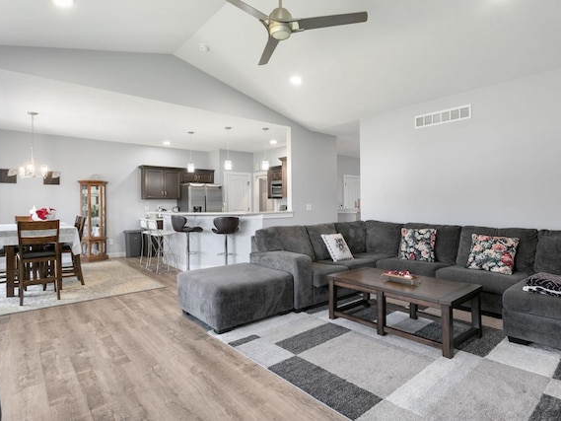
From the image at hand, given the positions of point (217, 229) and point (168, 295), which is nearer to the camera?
point (168, 295)

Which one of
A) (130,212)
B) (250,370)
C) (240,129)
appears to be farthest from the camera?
(130,212)

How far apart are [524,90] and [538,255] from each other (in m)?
1.95

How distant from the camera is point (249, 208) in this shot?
9.11 meters

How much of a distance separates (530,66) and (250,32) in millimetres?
3215

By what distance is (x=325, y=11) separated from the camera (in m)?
3.42

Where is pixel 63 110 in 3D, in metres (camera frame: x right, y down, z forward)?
(-3.38, -1.55, 5.08)

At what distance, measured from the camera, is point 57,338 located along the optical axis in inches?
114

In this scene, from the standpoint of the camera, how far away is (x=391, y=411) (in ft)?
5.85

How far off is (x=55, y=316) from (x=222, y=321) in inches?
77.8

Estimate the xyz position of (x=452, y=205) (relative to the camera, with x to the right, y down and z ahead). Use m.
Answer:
(2.37, -0.07, 4.42)

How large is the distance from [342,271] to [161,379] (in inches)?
84.7

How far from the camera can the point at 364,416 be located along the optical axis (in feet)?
5.74

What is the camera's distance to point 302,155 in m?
6.33

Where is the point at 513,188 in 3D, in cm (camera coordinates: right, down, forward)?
(281, -26, 385)

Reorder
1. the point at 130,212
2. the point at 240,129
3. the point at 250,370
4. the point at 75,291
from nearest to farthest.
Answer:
the point at 250,370 < the point at 75,291 < the point at 240,129 < the point at 130,212

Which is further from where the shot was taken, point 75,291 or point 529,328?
point 75,291

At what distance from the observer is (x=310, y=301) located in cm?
346

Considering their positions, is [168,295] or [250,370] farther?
[168,295]

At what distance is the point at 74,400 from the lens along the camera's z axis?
1.98 meters

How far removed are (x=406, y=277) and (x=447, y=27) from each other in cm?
259

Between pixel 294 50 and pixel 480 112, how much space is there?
2515 millimetres

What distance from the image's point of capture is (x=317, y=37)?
3.81 m
